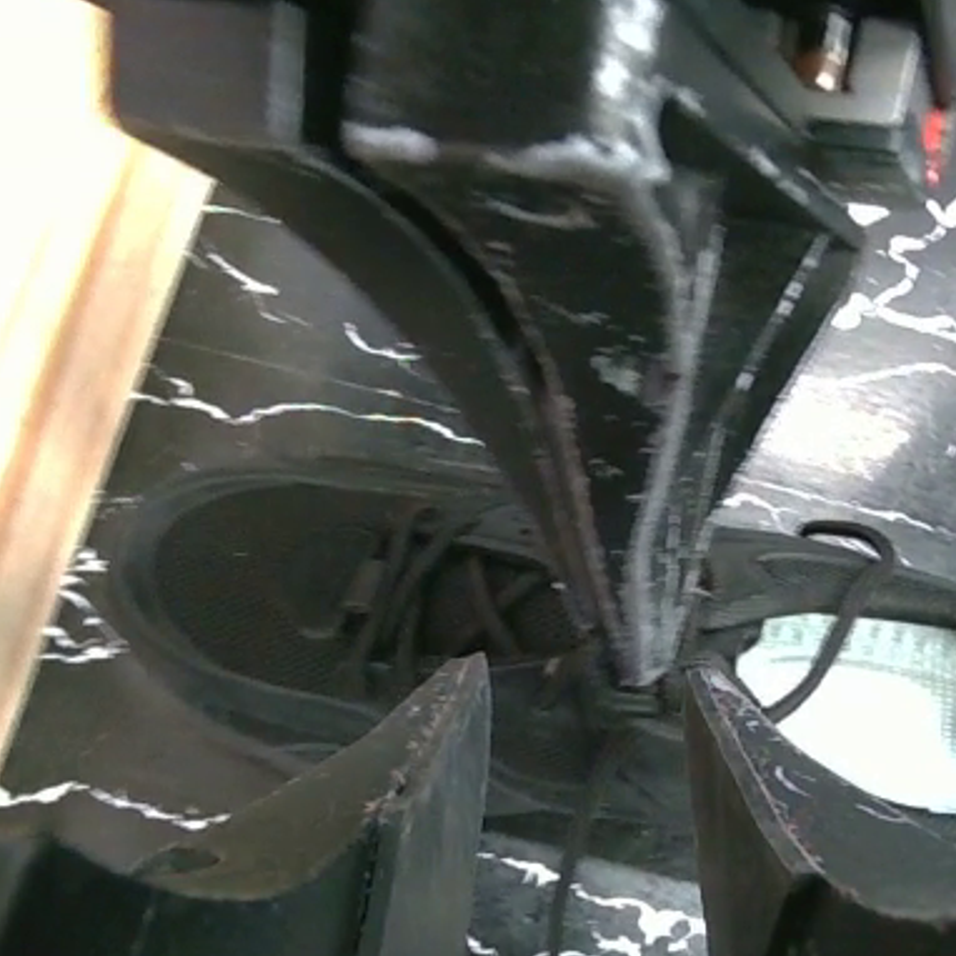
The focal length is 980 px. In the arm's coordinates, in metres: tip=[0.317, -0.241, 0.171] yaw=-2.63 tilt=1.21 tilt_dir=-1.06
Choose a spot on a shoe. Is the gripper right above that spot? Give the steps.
Shoe: pixel (291, 601)
Spot straight below the gripper: (589, 758)
Offset right in the image ≈ -0.073 m
Offset up in the image ≈ 0.039 m
Image right, in the arm's axes = (cos(yaw), sin(yaw)) = (cos(-2.63), sin(-2.63)) = (-0.872, -0.490)
Image up, in the arm's axes = (-sin(yaw), cos(yaw)) = (0.490, -0.872)
Move = offset right × image right + offset up × image up = -0.073 × (-0.872, -0.490) + 0.039 × (0.490, -0.872) = (0.083, 0.002) m
New position = tip + move = (0.317, -0.241) + (0.083, 0.002) = (0.400, -0.239) m
Length of the move = √(0.083² + 0.002²) = 0.083 m
Lined up (within 0.02 m)? 0.083 ≥ 0.02, so no
